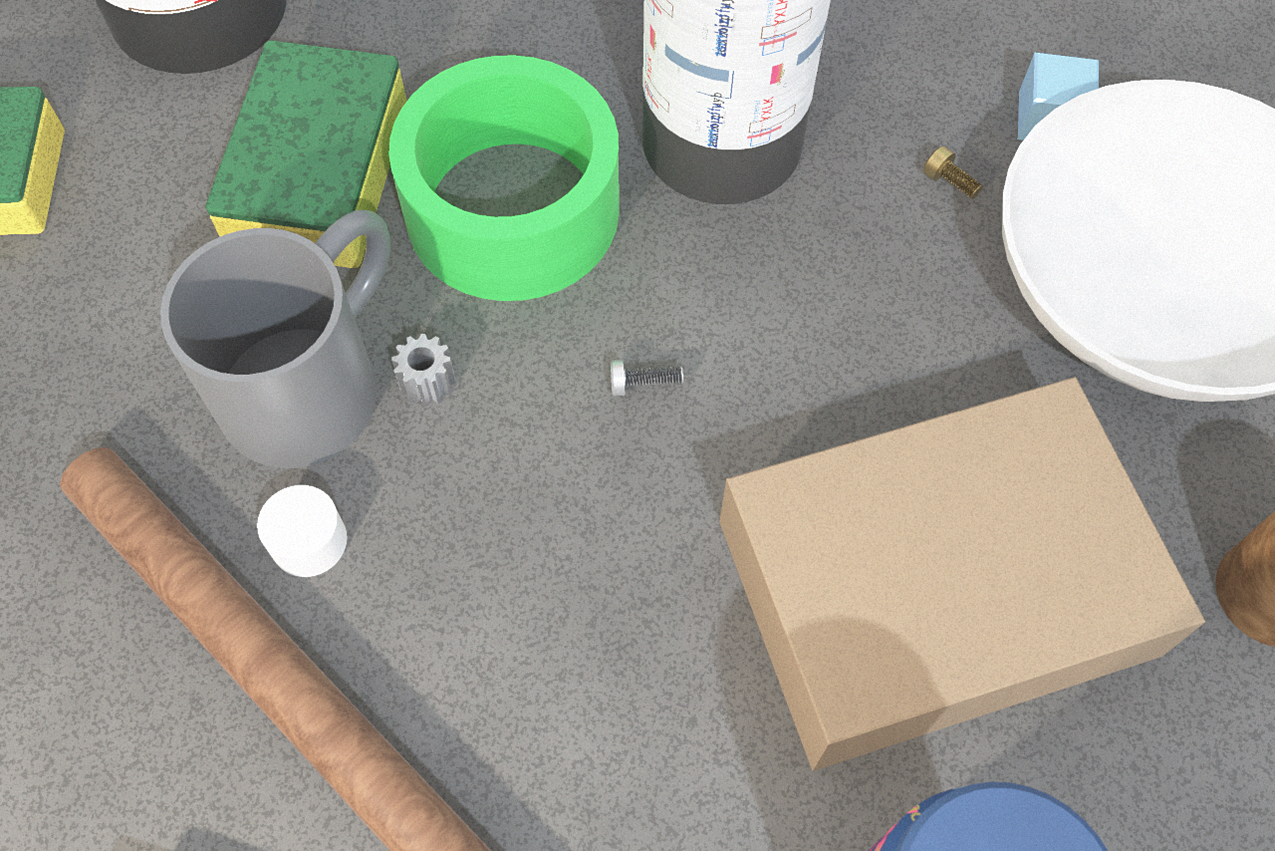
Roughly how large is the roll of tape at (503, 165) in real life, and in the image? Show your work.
Real size ≈ 10.8 cm
Opposite edges: (502, 56), (506, 300)
Apparent size = √((506 - 502)² + (300 - 56)²) = 244 px
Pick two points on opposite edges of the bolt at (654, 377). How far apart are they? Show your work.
Real size ≈ 3.1 cm
Opposite edges: (611, 377), (682, 377)
Apparent size = 682 - 611 = 71 px
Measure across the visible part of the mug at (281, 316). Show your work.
Real size ≈ 9.8 cm
Opposite edges: (266, 229), (307, 465)
Apparent size = √((307 - 266)² + (465 - 229)²) = 240 px
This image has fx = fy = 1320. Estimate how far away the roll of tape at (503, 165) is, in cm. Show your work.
Depth = focal length · real size / apparent size = 1320 · 10.8 / 244 = 58.4 cm
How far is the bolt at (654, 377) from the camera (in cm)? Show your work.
Depth = focal length · real size / apparent size = 1320 · 3.1 / 71 = 57.6 cm
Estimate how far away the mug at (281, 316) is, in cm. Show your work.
Depth = focal length · real size / apparent size = 1320 · 9.8 / 240 = 53.9 cm
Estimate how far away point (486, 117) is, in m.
0.60
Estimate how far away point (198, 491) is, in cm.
54.0
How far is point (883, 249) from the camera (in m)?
0.60
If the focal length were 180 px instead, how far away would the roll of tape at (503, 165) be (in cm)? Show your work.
Depth = focal length · real size / apparent size = 180 · 10.8 / 244 = 8.0 cm
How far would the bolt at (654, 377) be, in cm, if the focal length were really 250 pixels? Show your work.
Depth = focal length · real size / apparent size = 250 · 3.1 / 71 = 10.9 cm
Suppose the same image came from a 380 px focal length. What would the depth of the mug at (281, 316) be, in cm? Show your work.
Depth = focal length · real size / apparent size = 380 · 9.8 / 240 = 15.5 cm
